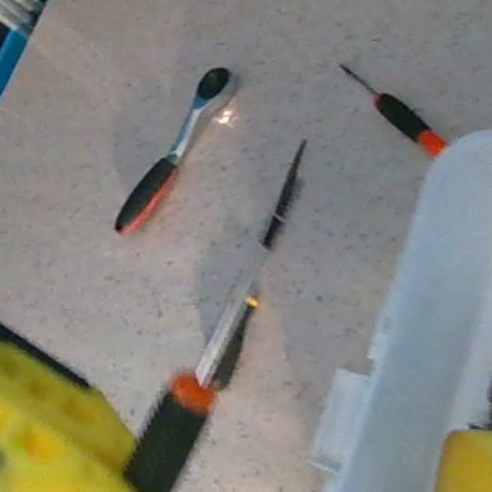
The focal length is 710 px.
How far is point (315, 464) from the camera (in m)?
0.34
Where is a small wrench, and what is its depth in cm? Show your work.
Location: (175, 148)
Edge pixels: (121, 234), (227, 70)
Size in pixels = √((227 - 121)² + (234 - 70)²) = 195 px
True size ≈ 14.8 cm
Depth = focal length × true size / size in pixels = 710 × 14.8 / 195 = 53.9 cm
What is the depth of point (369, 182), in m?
0.42
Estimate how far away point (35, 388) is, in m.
0.18
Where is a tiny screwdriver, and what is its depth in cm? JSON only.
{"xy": [394, 112], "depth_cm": 41.6}
